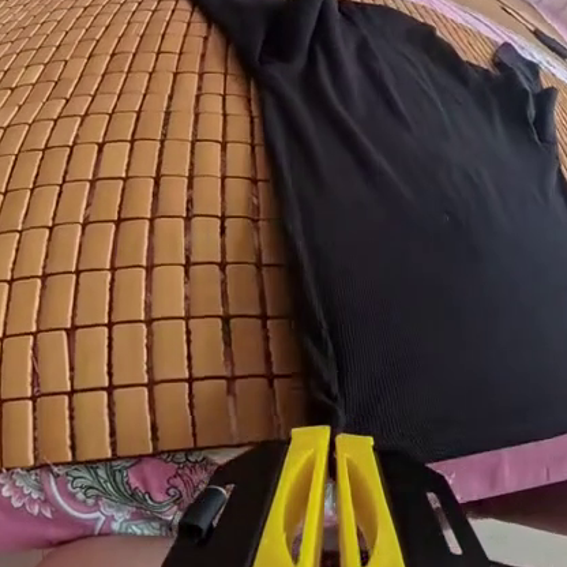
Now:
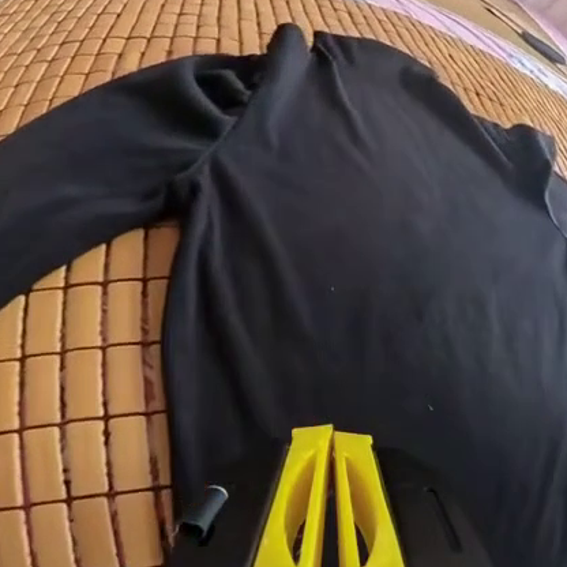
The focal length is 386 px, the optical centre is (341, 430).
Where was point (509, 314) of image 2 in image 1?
[516, 217]
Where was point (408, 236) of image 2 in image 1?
[437, 152]
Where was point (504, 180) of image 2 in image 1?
[512, 133]
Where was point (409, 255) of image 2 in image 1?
[439, 163]
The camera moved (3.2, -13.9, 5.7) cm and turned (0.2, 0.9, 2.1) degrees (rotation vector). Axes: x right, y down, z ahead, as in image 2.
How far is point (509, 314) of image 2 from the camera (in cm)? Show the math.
In image 1: (516, 217)
Lens distortion: too large to triangulate
Depth ≈ 30.7 cm
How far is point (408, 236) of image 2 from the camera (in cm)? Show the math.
In image 1: (437, 152)
Lens distortion: too large to triangulate
Depth ≈ 27.9 cm
